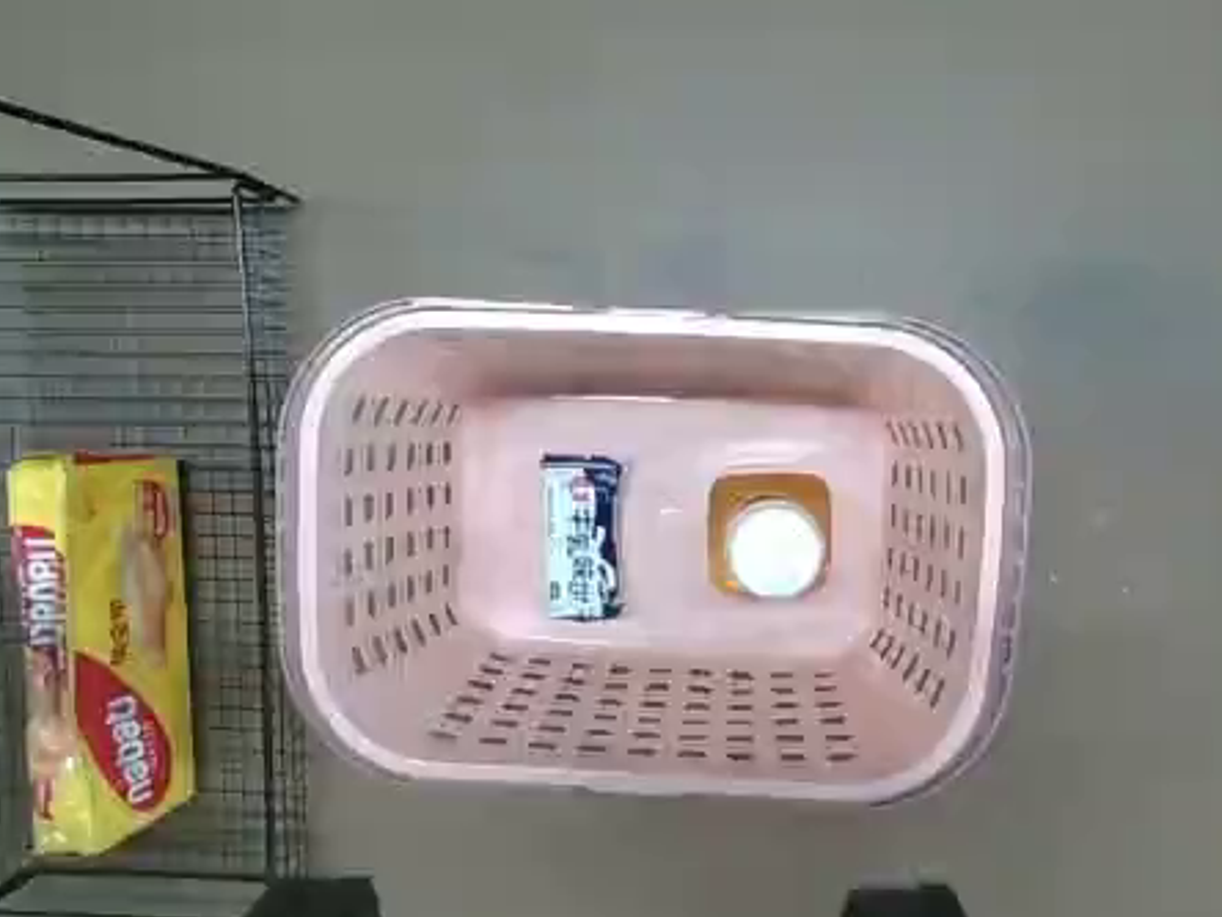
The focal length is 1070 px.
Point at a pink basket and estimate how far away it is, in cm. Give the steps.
Location: (628, 329)
Edge pixels: (278, 536), (1026, 567)
Apparent size = sqrt((1026 - 278)^2 + (567 - 536)^2) = 749 px
Real size: about 30.0 cm
Distance from the camera = focal length * real size / apparent size = 1070 * 30.0 / 749 = 42.9 cm
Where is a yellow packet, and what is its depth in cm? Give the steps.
Location: (100, 645)
Edge pixels: (95, 455), (118, 846)
Apparent size = sqrt((118 - 95)^2 + (846 - 455)^2) = 392 px
Real size: about 20.3 cm
Distance from the camera = focal length * real size / apparent size = 1070 * 20.3 / 392 = 55.4 cm
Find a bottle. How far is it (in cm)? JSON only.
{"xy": [772, 546], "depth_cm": 43.1}
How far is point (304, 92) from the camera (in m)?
0.574
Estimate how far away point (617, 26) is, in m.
0.563
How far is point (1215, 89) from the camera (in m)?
0.555
